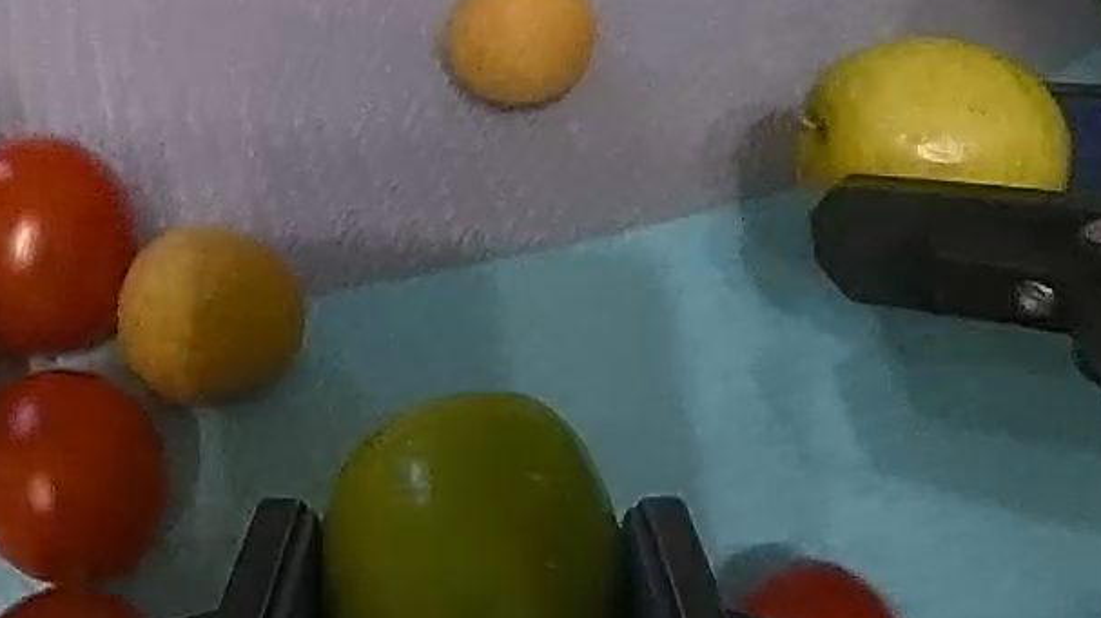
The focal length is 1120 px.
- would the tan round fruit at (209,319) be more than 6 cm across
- Nope.
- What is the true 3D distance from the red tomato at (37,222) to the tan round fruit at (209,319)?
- Somewhere around 2.9 cm.
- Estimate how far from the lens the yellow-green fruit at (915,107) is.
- 15.5 cm or so.
